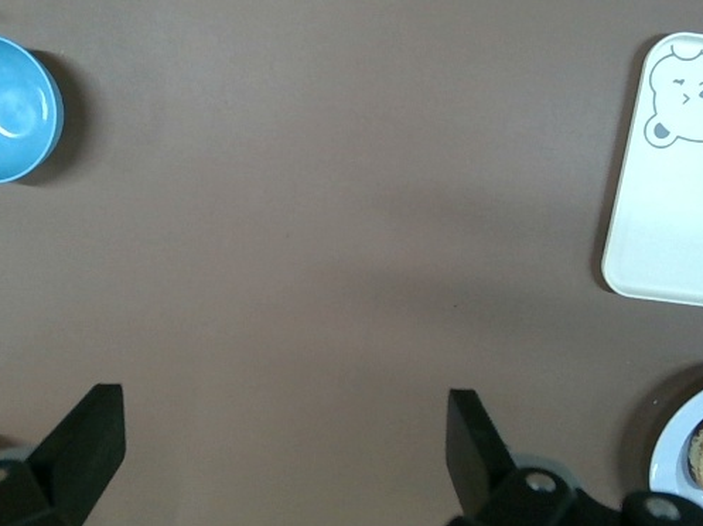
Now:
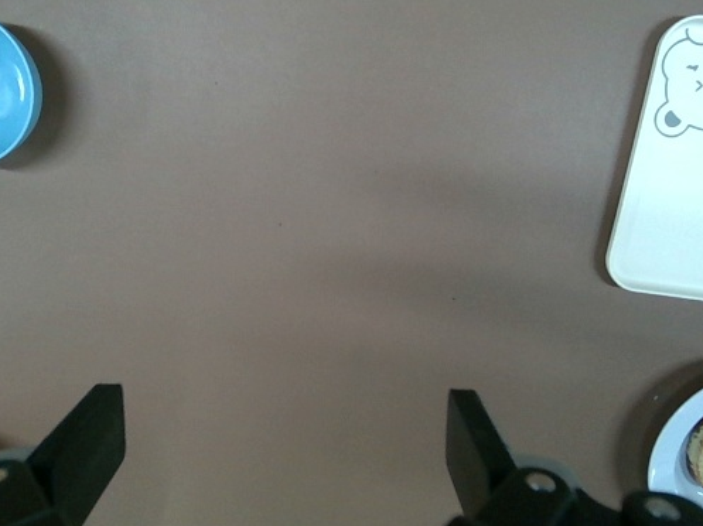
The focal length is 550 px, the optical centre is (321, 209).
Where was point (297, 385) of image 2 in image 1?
[305, 391]
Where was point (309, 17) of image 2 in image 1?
[313, 39]
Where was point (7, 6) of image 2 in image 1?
[32, 33]
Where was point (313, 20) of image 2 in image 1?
[317, 42]
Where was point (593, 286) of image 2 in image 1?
[590, 292]
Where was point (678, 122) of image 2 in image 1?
[667, 133]
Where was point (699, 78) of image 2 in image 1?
[685, 91]
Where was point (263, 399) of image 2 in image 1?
[272, 405]
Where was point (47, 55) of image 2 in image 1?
[68, 78]
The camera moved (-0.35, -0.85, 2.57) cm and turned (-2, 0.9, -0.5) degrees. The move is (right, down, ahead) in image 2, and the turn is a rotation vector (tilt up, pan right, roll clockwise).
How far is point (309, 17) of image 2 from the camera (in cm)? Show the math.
Same point in image 1: (313, 39)
Lens distortion: small
Corrected for the turn = (313, 39) rotated by (2, -0.9, 0.5) degrees = (306, 18)
Parallax in x = 306 − 309 = -3 px, too small to triangulate
Depth ≈ 50.0 cm
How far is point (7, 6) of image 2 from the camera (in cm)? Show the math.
Same point in image 1: (32, 33)
Lens distortion: small
Corrected for the turn = (32, 33) rotated by (2, -0.9, 0.5) degrees = (19, 7)
Parallax in x = 19 − 7 = 12 px
Pixels from centre = 19 − 321 = -302 px
Depth = (focal length × move right − pixels from centre × move ahead) ÷ parallax = (550 × (-0.35) − (-302) × 2.57) ÷ 12 = (-192.5 − (-776.14)) ÷ 12 = 583.64 ÷ 12 = 48.6 cm
